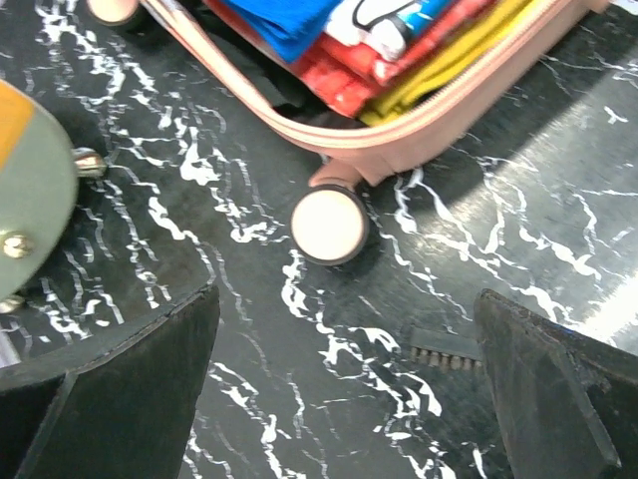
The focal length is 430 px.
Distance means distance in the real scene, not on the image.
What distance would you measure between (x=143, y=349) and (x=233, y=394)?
272 mm

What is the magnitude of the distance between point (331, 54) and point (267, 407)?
0.855 feet

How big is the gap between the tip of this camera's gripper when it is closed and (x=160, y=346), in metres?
0.063

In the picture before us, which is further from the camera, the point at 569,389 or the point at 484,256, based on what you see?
the point at 484,256

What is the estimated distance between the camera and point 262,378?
344 millimetres

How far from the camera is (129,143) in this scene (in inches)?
16.69

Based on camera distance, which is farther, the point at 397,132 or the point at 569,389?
the point at 397,132

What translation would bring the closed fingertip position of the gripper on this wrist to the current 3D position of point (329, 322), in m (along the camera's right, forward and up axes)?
(0.000, 0.182, -0.045)

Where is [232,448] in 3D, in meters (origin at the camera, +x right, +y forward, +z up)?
(-0.068, 0.344, -0.166)

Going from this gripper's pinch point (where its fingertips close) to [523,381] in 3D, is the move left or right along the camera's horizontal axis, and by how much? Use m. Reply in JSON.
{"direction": "right", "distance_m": 0.042}

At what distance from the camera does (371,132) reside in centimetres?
21.7

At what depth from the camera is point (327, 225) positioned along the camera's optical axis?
0.286 m

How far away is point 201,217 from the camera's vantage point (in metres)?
0.384

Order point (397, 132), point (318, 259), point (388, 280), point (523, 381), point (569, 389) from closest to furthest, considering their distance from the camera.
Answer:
point (569, 389) < point (523, 381) < point (397, 132) < point (318, 259) < point (388, 280)

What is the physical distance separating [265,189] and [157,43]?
197mm

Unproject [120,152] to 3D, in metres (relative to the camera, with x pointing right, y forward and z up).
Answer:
(-0.189, 0.426, 0.084)

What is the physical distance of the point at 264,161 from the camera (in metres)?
0.370

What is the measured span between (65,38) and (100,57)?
58mm

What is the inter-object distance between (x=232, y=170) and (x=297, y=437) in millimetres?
225

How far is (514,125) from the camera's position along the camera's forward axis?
30.3cm

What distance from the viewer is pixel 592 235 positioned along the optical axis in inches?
10.84

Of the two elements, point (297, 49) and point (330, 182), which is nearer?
point (297, 49)

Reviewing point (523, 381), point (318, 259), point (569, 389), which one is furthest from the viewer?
point (318, 259)

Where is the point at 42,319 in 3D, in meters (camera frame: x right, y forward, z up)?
(-0.265, 0.430, -0.077)

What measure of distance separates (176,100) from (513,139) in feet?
0.982

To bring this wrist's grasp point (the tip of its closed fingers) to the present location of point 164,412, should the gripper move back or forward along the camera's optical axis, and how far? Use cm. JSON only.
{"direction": "back", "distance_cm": 3.8}

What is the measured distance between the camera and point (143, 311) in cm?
39.2
